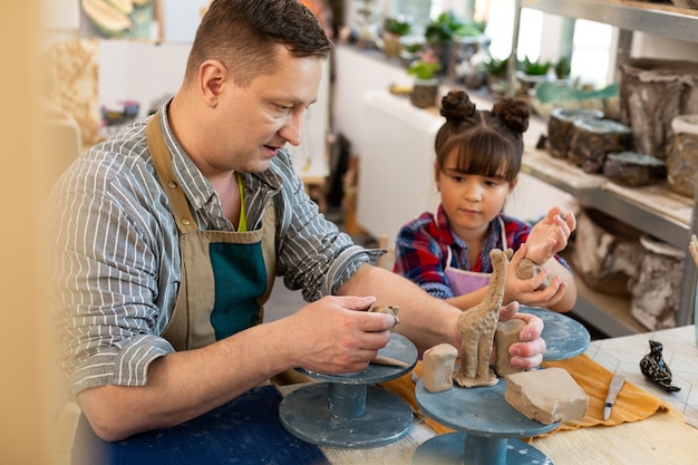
From the lens, the pottery knife is about 6 feet away.
The depth at the pottery wheel stand located at <352, 404> is 5 feet.
In terms of distance to the camera, between the block of clay located at <546, 395> and the dark ceramic sculpture located at <657, 368> the larger belongs to the dark ceramic sculpture.
From the pottery wheel stand located at <352, 404> to the block of clay located at <546, 395> it is 1 foot.
